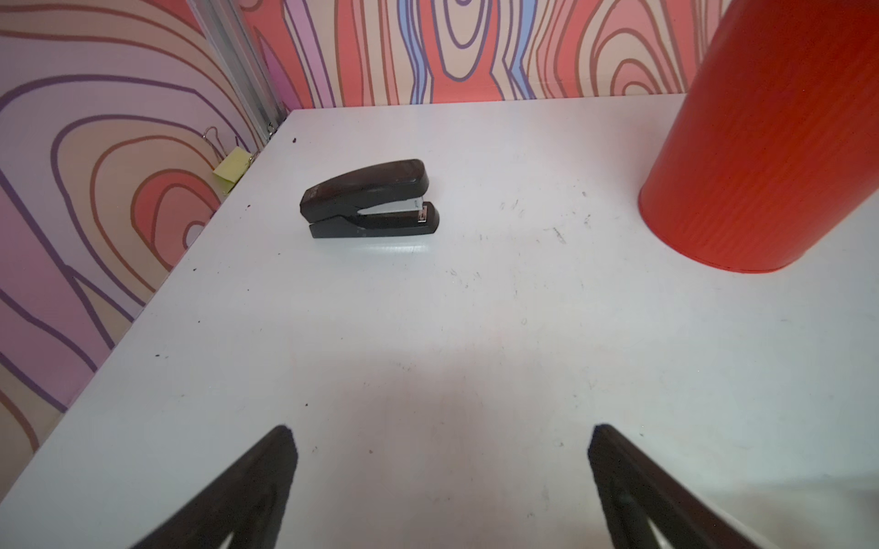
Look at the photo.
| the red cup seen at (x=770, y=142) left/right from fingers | Right by 17cm. |
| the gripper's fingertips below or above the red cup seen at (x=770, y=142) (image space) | Below. |
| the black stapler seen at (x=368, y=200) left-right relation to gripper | Left. |
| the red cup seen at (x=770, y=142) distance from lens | 16cm. |
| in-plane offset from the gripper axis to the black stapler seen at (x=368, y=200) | Left by 5cm and up by 3cm. |
